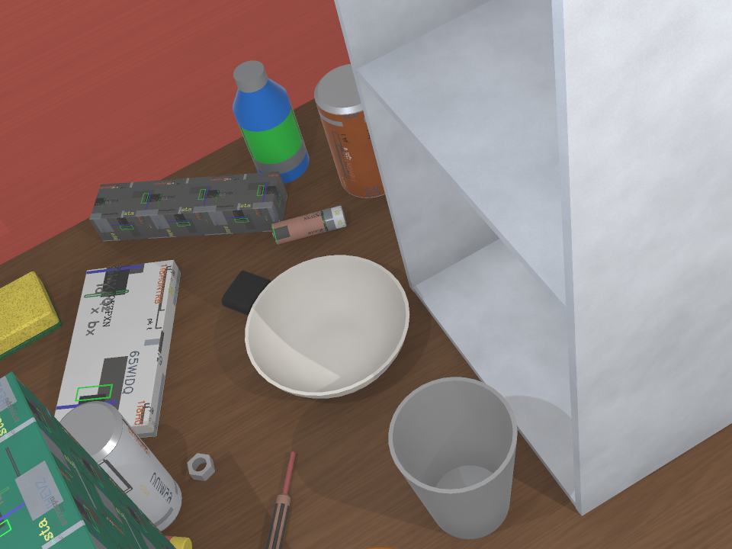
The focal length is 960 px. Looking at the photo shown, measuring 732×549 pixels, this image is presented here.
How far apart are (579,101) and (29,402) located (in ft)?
1.025

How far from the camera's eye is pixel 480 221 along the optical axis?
0.850 m

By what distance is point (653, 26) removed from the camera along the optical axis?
38.4 cm

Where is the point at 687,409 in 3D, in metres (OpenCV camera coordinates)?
(0.226, 0.095, 0.676)

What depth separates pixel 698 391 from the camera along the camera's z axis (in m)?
0.664

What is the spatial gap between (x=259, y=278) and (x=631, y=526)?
395mm

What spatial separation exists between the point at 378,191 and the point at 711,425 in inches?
15.05

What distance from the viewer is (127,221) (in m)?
0.955

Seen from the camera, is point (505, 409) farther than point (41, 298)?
No

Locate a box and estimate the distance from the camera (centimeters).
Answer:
[123, 342], 87.3 centimeters

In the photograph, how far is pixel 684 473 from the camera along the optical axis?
0.723 m

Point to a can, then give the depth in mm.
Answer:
(126, 460), 696 mm

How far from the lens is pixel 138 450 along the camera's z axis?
2.332ft

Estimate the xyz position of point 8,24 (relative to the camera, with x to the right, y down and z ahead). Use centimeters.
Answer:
(-38.9, -27.1, 104.4)

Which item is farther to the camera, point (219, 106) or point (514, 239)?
point (219, 106)

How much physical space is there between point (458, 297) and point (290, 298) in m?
0.150

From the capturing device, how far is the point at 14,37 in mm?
1057

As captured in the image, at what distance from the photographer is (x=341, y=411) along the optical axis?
812 millimetres
